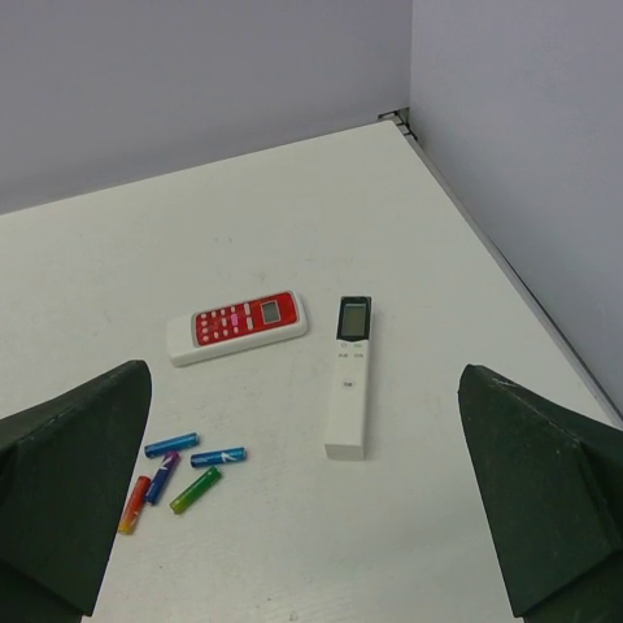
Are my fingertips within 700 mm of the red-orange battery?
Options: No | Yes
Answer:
Yes
